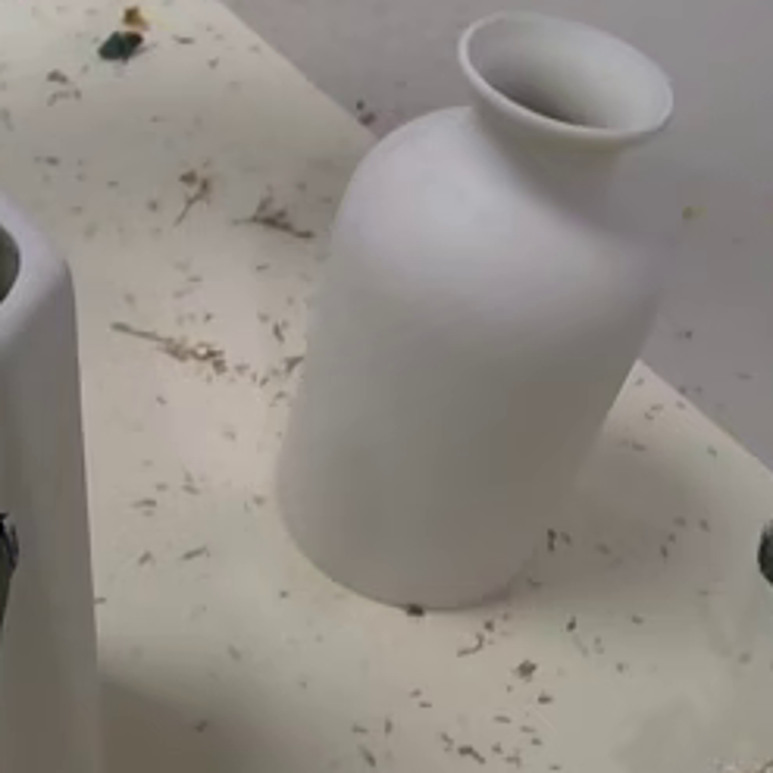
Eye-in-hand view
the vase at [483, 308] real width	6.9 cm
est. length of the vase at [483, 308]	14.4 cm
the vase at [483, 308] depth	25.6 cm
